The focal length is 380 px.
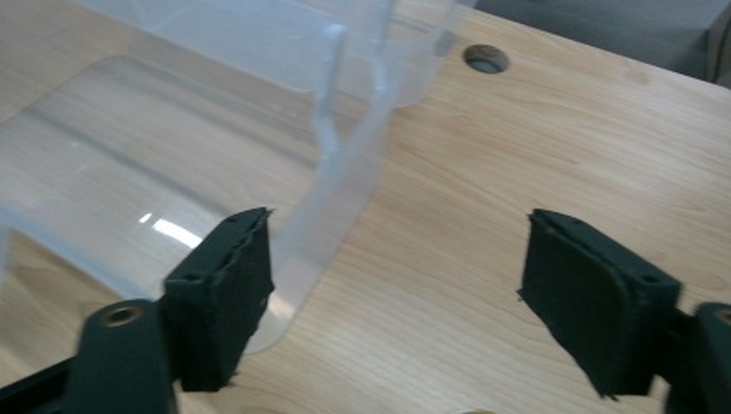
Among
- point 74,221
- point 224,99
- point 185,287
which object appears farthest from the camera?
point 224,99

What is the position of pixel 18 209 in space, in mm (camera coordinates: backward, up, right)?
(-271, -2, -252)

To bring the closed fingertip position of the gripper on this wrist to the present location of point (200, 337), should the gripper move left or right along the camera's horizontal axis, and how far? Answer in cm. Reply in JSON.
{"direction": "left", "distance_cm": 3.8}

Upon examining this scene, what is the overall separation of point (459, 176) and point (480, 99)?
99 millimetres

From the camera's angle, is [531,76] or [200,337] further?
[531,76]

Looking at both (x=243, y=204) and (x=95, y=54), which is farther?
(x=95, y=54)

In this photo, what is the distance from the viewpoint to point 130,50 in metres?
0.372

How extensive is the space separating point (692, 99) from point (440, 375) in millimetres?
373

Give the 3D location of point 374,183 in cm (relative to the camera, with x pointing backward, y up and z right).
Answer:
(-29.1, 1.8, 0.8)

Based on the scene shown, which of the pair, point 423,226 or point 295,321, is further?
point 423,226

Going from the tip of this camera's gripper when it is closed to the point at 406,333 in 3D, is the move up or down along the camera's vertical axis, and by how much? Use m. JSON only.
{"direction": "down", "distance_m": 0.073}

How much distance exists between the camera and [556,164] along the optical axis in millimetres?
314

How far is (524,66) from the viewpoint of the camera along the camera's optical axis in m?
0.385

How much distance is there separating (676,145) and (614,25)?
1531 mm

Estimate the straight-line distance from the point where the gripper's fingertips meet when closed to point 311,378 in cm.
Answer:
14.6

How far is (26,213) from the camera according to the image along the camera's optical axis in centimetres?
27.0

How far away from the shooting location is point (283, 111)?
33.5 centimetres

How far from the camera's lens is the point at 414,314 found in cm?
24.0

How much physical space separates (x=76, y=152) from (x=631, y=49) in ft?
5.794

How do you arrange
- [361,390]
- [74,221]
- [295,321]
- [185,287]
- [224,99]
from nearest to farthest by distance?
[185,287]
[361,390]
[295,321]
[74,221]
[224,99]

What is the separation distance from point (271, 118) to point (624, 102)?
335mm

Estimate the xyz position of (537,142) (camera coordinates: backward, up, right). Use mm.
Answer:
(-327, 56, 151)

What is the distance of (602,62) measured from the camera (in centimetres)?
39.3

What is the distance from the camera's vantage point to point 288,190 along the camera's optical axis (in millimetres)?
289

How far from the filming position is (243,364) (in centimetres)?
22.0

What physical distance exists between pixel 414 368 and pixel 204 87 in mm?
302

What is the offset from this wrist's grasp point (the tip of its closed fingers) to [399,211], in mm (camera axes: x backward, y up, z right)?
(-171, 3, 17)
